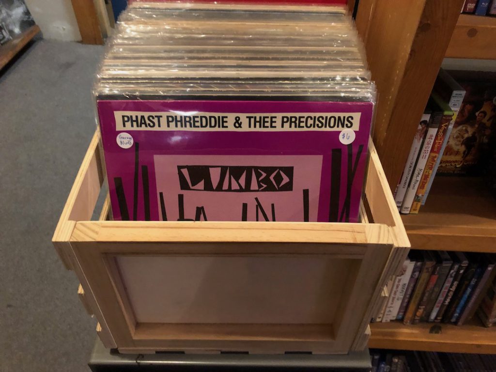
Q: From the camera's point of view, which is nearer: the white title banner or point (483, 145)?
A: white title banner
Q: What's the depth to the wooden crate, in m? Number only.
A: 0.635
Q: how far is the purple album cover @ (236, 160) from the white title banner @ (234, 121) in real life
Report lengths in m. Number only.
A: 0.050
